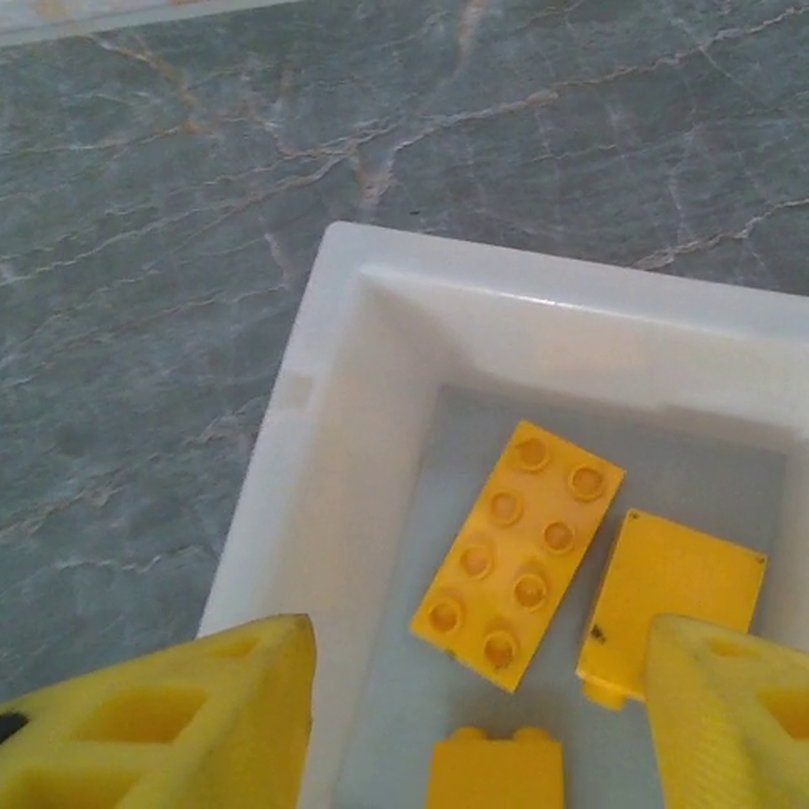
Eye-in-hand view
**What's the range from the camera to the yellow lego at (513, 560), in cm? Digits only.**
17.0

**Please report the left/right offset of the yellow lego at (513, 560) from the gripper. (Unit: cm) Digits only. Count right as positive.**
0.8

